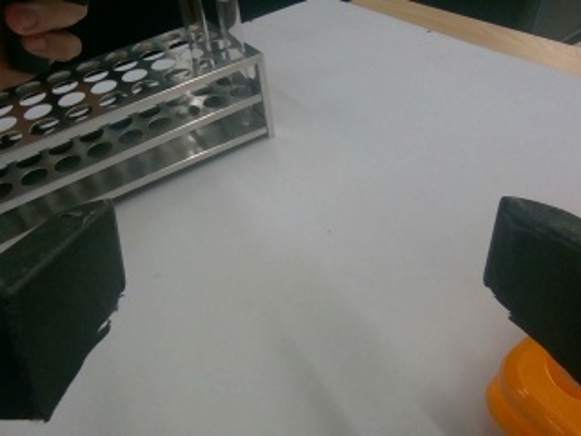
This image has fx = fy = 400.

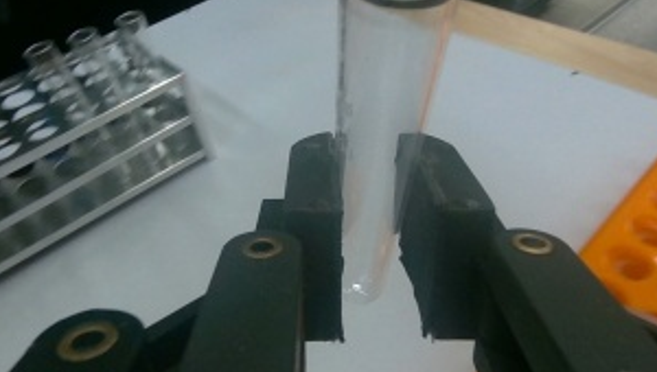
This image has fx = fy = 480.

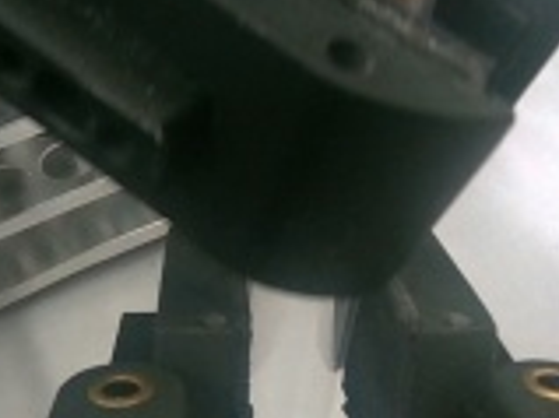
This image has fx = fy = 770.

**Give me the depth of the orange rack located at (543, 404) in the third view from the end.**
Depth: 0.134m.

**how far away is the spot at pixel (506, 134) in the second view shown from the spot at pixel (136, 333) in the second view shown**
It's about 0.316m.

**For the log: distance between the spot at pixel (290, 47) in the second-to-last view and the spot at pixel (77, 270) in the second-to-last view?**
Looks like 0.276m.

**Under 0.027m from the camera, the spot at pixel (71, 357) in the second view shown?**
no

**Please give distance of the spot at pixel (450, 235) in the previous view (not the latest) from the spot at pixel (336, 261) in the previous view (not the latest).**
About 0.019m, straight-line.

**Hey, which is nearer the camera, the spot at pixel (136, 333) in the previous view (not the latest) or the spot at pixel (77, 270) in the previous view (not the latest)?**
It looks like the spot at pixel (136, 333) in the previous view (not the latest) is nearer.

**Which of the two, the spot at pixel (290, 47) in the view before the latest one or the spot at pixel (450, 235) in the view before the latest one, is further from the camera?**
The spot at pixel (290, 47) in the view before the latest one sits farther back.

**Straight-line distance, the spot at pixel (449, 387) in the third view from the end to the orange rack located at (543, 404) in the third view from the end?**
Around 0.055m, point to point.

